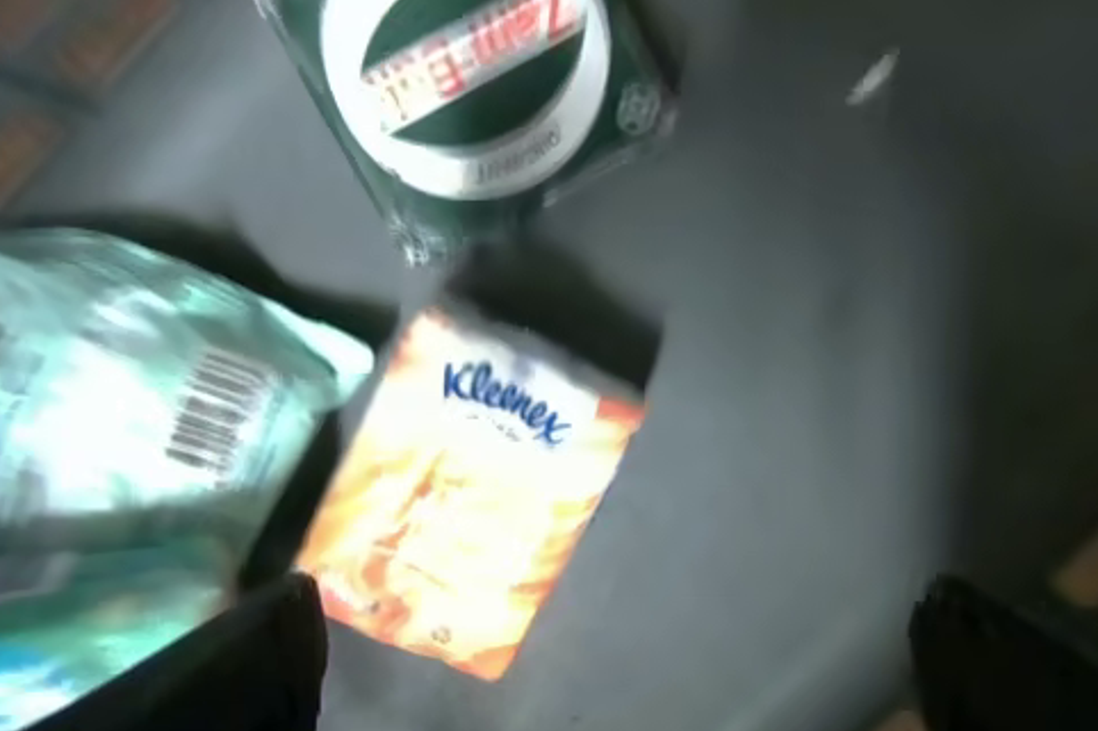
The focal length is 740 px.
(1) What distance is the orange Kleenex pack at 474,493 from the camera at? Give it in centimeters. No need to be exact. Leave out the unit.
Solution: 16
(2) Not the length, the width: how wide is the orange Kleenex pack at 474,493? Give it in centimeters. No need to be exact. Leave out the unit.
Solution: 5
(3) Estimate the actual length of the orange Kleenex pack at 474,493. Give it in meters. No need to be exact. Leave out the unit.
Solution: 0.08
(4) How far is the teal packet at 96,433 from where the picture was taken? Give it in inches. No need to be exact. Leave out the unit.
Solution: 6
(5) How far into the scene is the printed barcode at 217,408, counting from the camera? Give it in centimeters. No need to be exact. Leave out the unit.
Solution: 15
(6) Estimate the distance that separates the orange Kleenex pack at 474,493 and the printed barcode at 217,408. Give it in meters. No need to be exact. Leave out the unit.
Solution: 0.06
